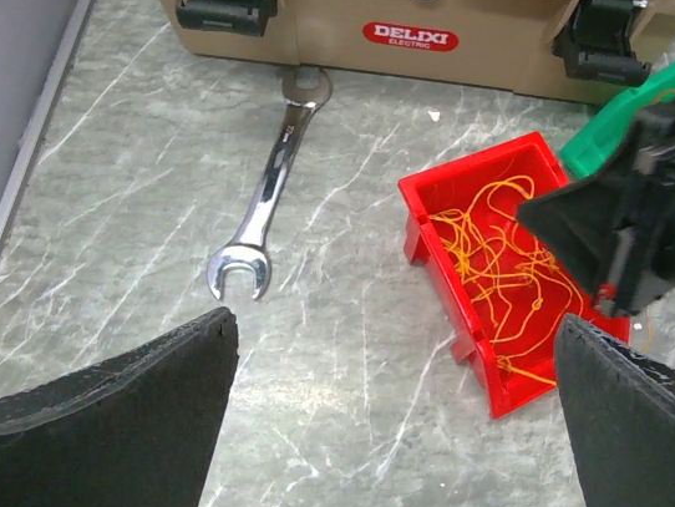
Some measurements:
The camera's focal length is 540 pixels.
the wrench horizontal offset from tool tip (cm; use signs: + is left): 13.5
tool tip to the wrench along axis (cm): 18.9
